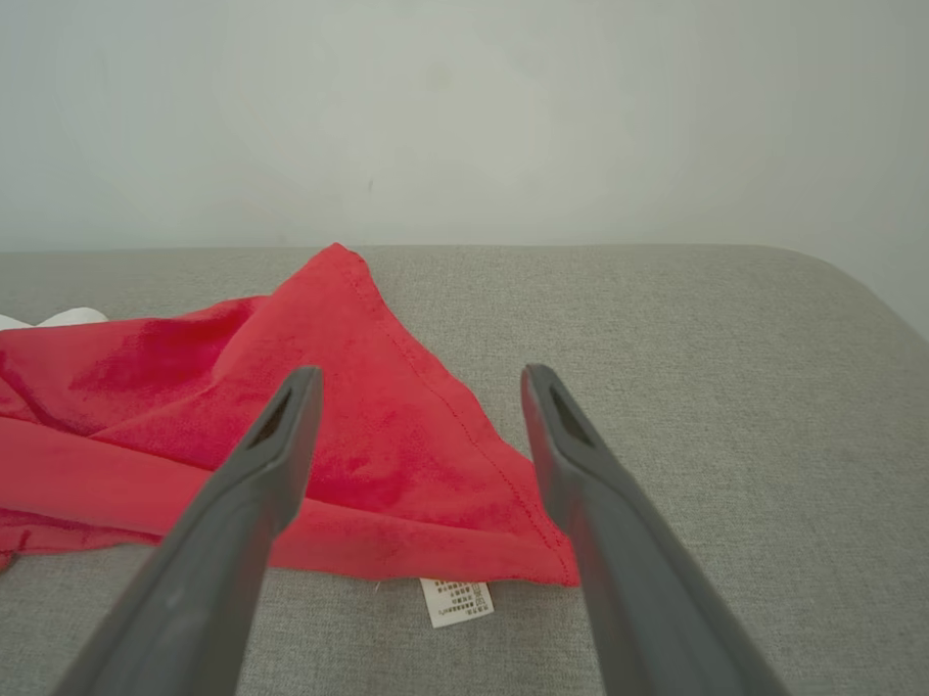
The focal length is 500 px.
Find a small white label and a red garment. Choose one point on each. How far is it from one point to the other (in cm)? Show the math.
Small white label: at (459, 600), depth ≈ 19.4 cm
Red garment: at (36, 438), depth ≈ 21.8 cm
Gap in the image plane ≈ 19.6 cm
Depth gap = 21.8 - 19.4 = 2.4 cm
Straight-line distance = sqrt(gap in the image plane^2 + depth gap^2) = sqrt(19.6^2 + 2.4^2) = 19.7 cm
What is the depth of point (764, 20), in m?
0.43
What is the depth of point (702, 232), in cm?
54.9
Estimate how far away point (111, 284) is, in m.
0.39
